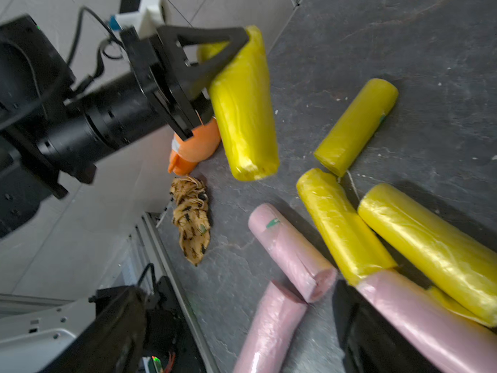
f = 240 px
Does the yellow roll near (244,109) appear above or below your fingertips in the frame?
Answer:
above
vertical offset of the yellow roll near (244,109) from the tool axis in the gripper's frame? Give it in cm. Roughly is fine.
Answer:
up by 3
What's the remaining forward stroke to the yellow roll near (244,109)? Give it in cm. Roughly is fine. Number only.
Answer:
13
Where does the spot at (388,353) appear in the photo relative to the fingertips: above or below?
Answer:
below
